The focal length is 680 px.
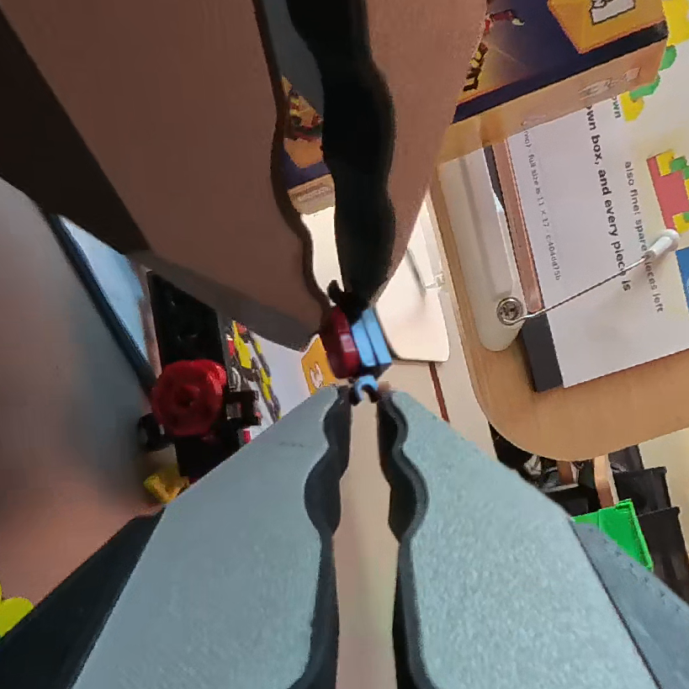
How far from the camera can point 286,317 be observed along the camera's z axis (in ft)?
0.404

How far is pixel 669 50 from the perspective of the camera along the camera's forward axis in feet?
1.051

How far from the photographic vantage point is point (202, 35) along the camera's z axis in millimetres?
81

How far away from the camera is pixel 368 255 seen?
0.132 meters

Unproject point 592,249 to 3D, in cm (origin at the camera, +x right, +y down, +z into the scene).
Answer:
(11.2, -3.9, 31.1)

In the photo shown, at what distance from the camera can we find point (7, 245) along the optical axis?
0.452ft

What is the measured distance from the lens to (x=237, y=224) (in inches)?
3.94

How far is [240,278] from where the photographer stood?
4.24 inches

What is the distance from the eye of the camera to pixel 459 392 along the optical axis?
51.2cm

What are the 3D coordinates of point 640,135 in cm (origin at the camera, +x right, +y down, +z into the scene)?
(13.3, -8.8, 31.7)

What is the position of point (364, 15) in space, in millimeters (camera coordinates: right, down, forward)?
(3, -40, 95)

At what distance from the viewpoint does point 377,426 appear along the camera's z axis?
5.00 inches
